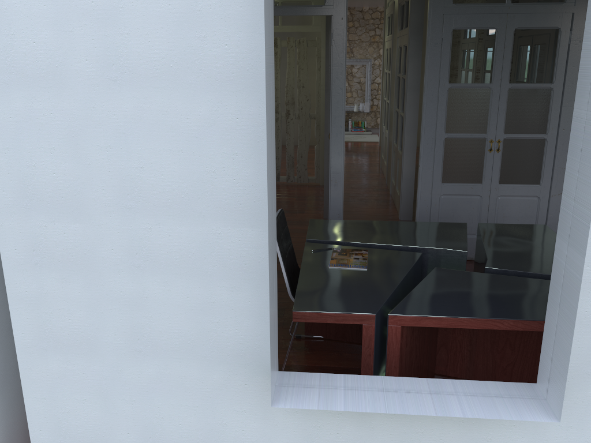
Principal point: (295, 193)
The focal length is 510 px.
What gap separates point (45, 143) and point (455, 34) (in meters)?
3.54

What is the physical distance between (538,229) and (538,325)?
141 centimetres

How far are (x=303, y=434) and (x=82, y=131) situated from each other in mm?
1409

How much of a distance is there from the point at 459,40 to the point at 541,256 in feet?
6.75

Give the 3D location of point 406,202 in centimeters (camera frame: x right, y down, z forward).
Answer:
(127, 11, 589)

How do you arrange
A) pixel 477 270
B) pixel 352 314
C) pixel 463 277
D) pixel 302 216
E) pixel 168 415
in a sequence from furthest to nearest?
pixel 302 216 → pixel 477 270 → pixel 463 277 → pixel 352 314 → pixel 168 415

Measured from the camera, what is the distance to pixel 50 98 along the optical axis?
1741 millimetres

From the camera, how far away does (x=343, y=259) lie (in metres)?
3.05

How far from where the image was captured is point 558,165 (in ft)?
14.6

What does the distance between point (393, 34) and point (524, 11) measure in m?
3.09

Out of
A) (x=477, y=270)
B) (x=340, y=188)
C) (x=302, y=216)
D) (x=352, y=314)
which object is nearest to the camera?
(x=352, y=314)

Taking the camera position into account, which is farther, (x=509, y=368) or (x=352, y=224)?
(x=352, y=224)

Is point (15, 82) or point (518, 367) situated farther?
point (518, 367)

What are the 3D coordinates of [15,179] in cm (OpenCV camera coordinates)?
(-100, -5, 183)

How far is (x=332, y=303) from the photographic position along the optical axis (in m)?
2.52

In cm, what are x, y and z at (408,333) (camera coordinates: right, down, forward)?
(56, 69, 253)

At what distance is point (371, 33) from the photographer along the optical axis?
40.4 feet

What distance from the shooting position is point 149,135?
68.7 inches

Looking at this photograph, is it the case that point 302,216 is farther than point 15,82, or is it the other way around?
point 302,216

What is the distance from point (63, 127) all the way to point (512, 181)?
3.92 m

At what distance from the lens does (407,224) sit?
372 cm

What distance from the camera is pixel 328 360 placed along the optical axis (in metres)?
3.20

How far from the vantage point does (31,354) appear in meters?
2.01
